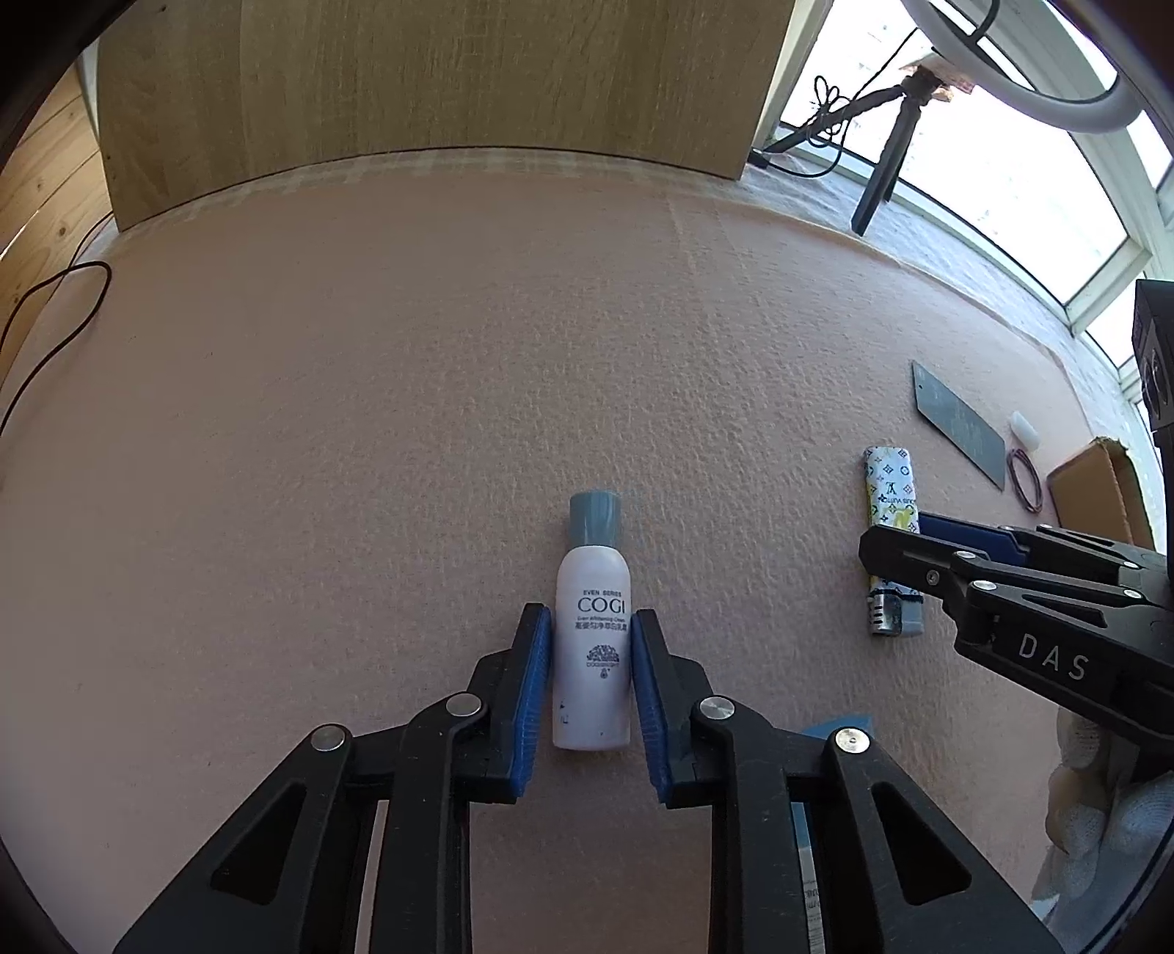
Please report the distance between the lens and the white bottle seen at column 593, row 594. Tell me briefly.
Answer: Roughly 116 mm.
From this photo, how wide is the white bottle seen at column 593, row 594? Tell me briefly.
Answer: Around 19 mm, I'd say.
